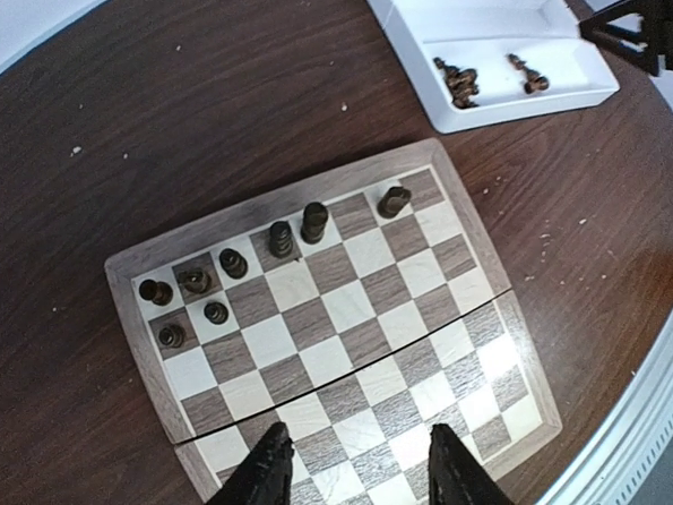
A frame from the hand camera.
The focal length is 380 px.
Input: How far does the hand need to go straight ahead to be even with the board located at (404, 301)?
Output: approx. 6.8 in
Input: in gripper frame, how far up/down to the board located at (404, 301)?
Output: 2.6 in down
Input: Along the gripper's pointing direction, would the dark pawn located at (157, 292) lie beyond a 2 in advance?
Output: yes
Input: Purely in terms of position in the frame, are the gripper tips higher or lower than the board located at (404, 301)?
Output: lower
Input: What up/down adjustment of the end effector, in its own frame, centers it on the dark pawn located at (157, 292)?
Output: 1.2 in down
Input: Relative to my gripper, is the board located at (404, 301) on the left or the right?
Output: right
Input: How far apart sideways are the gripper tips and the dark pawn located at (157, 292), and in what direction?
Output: 5.1 in to the left
